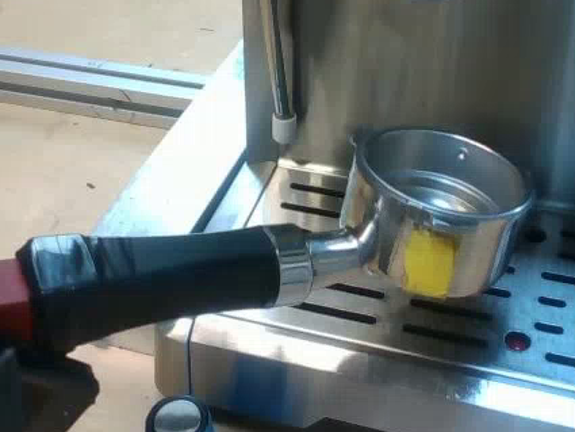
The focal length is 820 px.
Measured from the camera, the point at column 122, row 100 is fifty-eight centimetres away.
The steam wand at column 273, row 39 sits forty centimetres from the camera.
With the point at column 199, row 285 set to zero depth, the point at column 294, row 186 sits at twenty centimetres.
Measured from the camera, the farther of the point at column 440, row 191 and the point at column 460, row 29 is the point at column 460, row 29.
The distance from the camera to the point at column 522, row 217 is twenty-seven centimetres.
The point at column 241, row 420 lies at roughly forty centimetres from the camera.
